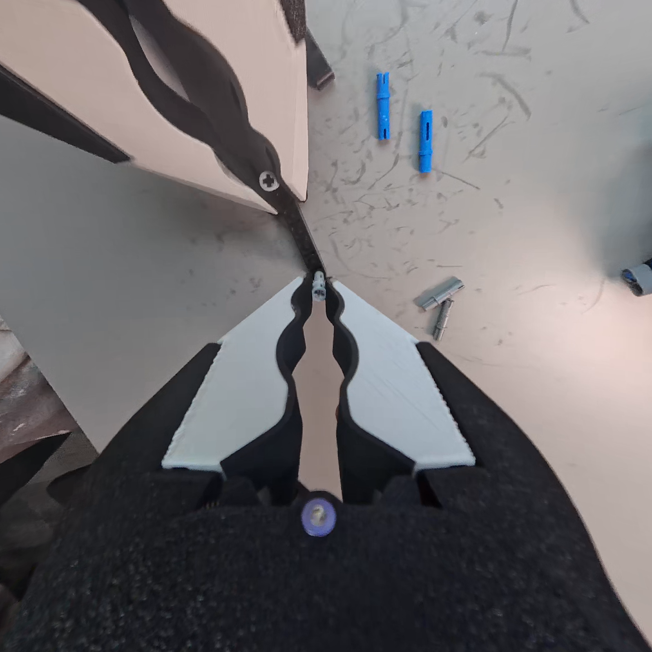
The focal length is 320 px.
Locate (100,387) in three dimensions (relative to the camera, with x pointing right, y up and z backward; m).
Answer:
(-0.141, -0.038, -0.196)

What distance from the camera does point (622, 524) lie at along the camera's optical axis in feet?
0.820

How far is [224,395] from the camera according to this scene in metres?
0.079

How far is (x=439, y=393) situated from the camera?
0.080 metres

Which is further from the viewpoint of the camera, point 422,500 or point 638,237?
point 638,237

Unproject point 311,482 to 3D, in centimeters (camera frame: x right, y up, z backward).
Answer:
(-1.1, -11.3, -23.3)

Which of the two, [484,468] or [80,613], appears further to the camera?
[484,468]

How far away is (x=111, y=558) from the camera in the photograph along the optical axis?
0.051 metres

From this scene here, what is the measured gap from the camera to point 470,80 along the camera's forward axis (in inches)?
5.02

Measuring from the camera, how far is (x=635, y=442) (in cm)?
21.3

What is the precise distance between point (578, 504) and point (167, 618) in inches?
11.83

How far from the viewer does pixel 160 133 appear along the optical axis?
91 mm

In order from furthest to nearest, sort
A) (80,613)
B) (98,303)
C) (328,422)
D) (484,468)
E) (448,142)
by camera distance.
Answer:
1. (328,422)
2. (98,303)
3. (448,142)
4. (484,468)
5. (80,613)

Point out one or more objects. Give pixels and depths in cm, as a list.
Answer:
- small grey pin (318, 285): 14.1 cm

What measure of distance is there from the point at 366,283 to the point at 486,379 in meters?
0.097

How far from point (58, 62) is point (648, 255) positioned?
242mm

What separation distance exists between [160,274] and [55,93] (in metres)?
0.097

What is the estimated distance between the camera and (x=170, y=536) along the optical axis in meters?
0.050
